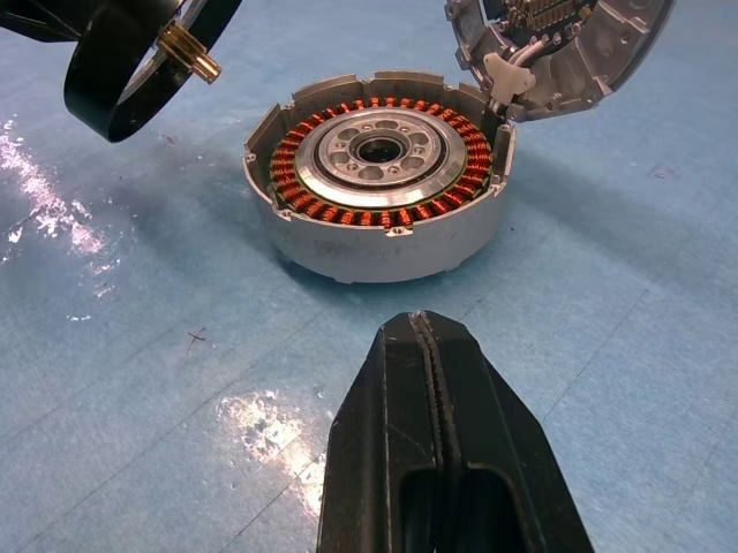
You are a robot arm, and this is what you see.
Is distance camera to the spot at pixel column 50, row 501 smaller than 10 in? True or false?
True
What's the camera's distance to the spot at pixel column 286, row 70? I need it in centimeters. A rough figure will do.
About 27 cm.
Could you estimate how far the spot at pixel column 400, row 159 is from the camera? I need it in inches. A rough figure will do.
The spot at pixel column 400, row 159 sits about 6 in away.
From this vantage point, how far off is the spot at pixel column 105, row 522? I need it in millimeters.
121 mm from the camera.
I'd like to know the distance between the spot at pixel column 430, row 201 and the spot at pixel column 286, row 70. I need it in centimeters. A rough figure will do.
My estimate is 17 cm.
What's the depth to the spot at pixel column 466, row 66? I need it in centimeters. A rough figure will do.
I'd say 18 cm.
